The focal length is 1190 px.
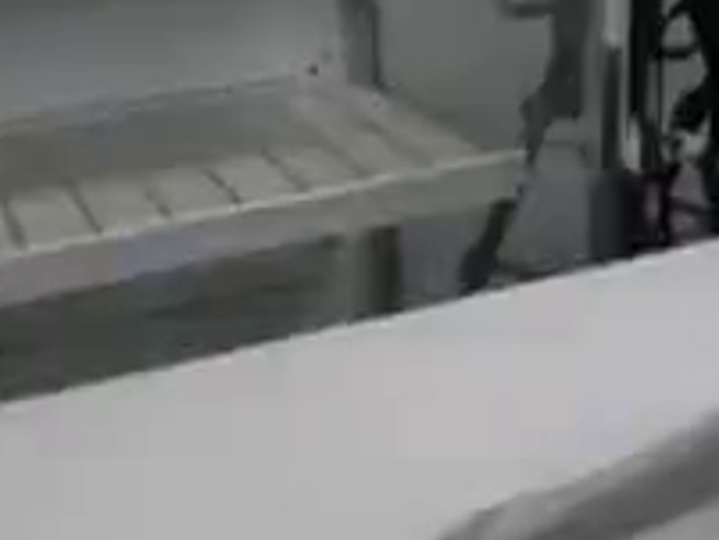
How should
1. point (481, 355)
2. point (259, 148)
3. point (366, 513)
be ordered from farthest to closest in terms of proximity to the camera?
point (259, 148) > point (481, 355) > point (366, 513)

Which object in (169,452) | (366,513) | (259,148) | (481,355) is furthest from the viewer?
(259,148)

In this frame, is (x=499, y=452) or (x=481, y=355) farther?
(x=481, y=355)

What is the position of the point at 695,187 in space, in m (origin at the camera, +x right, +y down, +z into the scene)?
(0.348, -0.084, 1.231)

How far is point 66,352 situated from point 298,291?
0.27m

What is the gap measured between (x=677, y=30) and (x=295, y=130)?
38.8cm

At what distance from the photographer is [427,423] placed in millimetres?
486

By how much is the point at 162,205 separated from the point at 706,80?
0.54 meters

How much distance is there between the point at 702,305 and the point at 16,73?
0.84 meters

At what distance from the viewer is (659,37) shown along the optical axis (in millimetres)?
1177

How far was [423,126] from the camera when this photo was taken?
116.4 cm

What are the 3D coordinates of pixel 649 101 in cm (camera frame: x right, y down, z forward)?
(28.6, -16.5, 118.0)

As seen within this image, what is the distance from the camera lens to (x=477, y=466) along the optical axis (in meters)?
0.45

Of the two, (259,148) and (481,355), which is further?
(259,148)

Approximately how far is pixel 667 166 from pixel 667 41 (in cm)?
12.3

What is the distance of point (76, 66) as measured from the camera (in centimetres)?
122.2

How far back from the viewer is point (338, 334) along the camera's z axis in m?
0.57

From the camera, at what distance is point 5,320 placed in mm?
1234

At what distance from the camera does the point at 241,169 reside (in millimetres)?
1059

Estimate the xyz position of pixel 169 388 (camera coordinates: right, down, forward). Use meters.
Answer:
(-0.085, 0.053, 0.527)

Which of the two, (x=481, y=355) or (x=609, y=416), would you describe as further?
(x=481, y=355)

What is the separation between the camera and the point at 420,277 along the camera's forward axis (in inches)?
56.43

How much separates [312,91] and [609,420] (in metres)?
0.85
